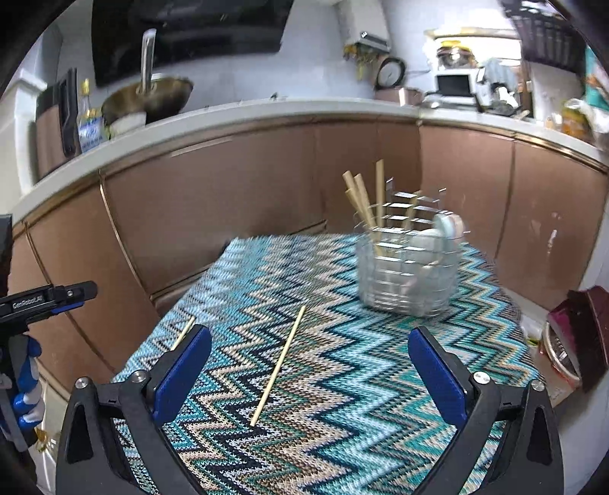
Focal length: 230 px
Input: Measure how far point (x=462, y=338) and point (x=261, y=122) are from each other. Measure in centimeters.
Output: 60.2 centimeters
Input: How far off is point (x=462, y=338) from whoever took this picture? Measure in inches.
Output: 9.9 inches
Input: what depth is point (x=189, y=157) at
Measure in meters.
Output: 0.439 meters
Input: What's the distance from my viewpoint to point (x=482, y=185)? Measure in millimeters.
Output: 739 millimeters
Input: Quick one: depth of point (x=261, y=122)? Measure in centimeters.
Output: 50.1 centimeters
